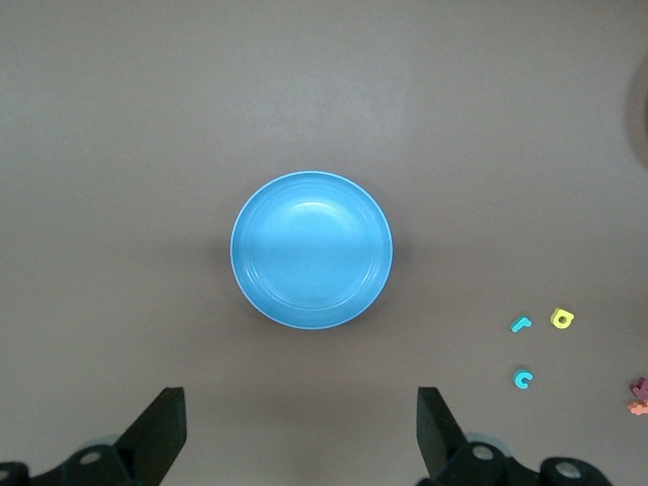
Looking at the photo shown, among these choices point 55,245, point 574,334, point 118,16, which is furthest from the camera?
point 574,334

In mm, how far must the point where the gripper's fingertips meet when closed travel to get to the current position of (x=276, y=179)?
335

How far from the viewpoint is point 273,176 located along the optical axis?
48.3cm

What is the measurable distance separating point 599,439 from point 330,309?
445mm

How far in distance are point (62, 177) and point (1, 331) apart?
225mm

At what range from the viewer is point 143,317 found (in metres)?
0.514

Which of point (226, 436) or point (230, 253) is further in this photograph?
point (226, 436)

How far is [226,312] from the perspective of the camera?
20.29 inches

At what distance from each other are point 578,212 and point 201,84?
496 mm

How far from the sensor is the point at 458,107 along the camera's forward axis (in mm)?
473

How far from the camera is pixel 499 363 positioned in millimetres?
539

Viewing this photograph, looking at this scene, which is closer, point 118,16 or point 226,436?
point 118,16

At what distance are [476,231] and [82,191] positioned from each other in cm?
49.7

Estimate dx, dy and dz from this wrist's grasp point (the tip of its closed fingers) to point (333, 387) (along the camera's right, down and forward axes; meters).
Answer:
(0.019, 0.130, 0.375)

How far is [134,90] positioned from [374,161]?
0.977 ft

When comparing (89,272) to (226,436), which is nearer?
(89,272)

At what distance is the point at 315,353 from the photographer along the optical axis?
529 mm

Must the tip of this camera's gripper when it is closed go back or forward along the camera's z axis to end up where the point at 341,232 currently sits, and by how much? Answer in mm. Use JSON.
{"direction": "forward", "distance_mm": 330}

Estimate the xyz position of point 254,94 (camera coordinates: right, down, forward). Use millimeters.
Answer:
(-86, -182, 465)

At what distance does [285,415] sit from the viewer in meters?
0.546

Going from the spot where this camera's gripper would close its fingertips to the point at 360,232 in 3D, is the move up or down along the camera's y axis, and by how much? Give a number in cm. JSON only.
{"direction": "up", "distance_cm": 8.1}

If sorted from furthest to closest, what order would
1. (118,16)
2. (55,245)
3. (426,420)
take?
(55,245) → (118,16) → (426,420)

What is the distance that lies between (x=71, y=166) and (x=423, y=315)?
1.582 ft

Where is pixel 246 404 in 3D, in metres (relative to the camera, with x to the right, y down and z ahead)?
(-0.112, 0.217, 0.541)

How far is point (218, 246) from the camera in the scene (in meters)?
0.499

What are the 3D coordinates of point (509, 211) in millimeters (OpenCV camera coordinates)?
(233, -46, 499)

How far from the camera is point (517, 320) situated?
524mm
